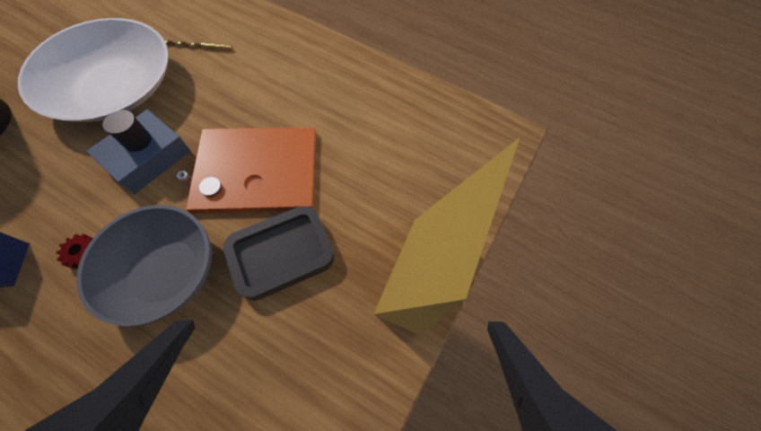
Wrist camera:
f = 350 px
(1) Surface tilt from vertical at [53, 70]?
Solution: 49 degrees.
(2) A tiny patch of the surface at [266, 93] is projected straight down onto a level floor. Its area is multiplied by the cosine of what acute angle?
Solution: 0 degrees.
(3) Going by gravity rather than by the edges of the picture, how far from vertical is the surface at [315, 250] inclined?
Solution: 90 degrees.
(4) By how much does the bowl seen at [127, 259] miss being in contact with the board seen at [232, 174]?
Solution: 1.5 cm.
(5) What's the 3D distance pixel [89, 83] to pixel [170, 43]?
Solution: 10.8 cm.
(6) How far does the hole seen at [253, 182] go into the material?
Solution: 0.4 cm.
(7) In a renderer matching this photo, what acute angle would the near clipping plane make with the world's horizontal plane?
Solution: 25 degrees.
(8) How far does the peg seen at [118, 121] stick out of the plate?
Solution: 3.1 cm.
